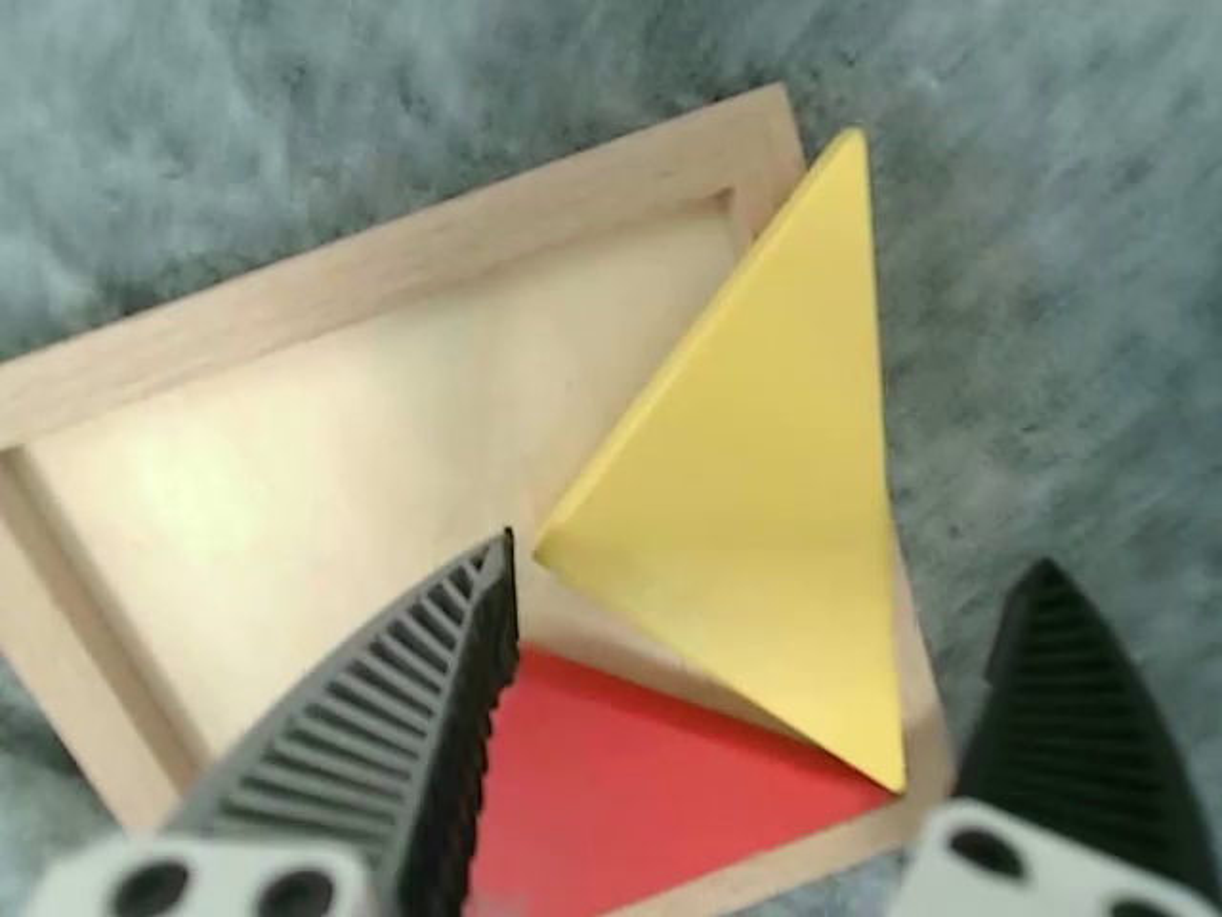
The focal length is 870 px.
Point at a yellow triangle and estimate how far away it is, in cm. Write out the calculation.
Location: (764, 459)
Endpoints: (576, 479), (885, 460)
Apparent size = √((885 - 576)² + (479 - 460)²) = 310 px
Physical size ≈ 3.7 cm
Depth = focal length · physical size / apparent size = 870 · 3.7 / 310 = 10.4 cm
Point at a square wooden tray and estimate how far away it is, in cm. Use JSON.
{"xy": [287, 306], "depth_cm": 9.7}
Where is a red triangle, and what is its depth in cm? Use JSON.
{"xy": [650, 803], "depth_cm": 12.0}
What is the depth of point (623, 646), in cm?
11.9
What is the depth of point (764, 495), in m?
0.105
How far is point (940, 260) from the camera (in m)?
0.102
